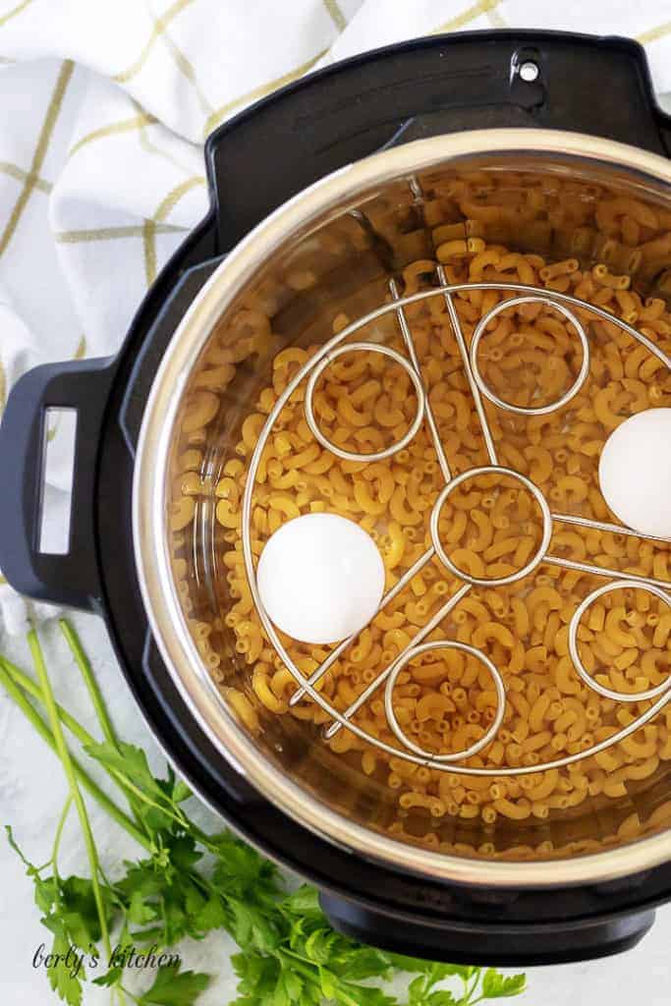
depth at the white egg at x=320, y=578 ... 55.5 centimeters
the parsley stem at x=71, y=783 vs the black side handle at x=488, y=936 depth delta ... 8.9 centimeters
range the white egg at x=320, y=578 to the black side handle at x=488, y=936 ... 13.4 centimeters
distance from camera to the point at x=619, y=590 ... 58.0 centimeters
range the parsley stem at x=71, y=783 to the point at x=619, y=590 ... 22.7 centimeters
